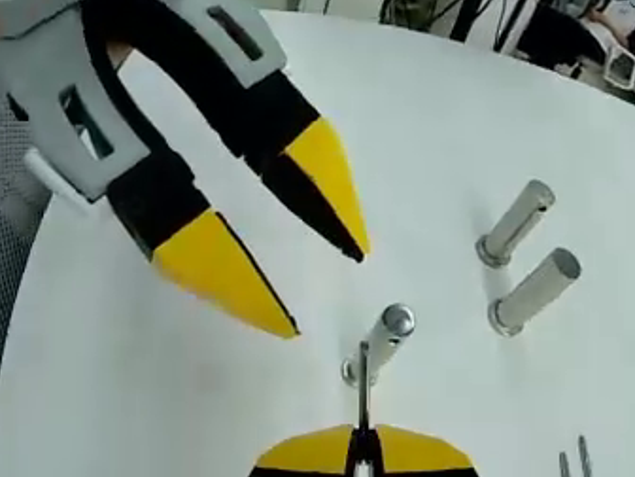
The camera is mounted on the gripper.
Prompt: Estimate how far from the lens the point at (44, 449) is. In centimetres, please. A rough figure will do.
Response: Approximately 14 cm.

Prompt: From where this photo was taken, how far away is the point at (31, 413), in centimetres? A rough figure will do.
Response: Approximately 15 cm.

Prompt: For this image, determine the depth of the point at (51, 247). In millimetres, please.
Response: Approximately 202 mm.

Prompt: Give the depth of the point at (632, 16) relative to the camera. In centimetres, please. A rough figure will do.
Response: Approximately 155 cm.

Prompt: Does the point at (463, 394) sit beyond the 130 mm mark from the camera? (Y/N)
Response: Y.

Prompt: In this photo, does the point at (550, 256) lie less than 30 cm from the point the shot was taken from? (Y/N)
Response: Y.

